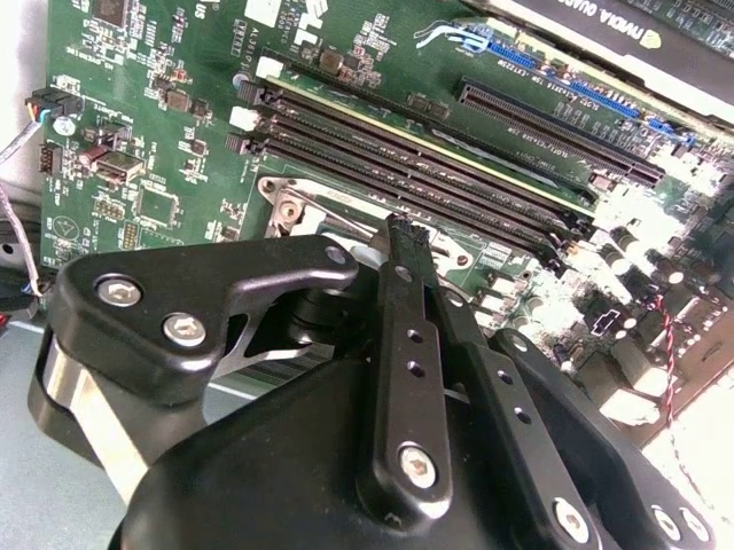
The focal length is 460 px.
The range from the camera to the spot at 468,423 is 3.4 in.
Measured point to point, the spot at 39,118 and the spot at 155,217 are 2.3 in apart.
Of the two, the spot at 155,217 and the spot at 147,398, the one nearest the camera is the spot at 147,398.
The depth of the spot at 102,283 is 2.8 in.
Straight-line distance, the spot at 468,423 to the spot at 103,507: 6.8 in.
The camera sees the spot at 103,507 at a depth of 7.2 in.
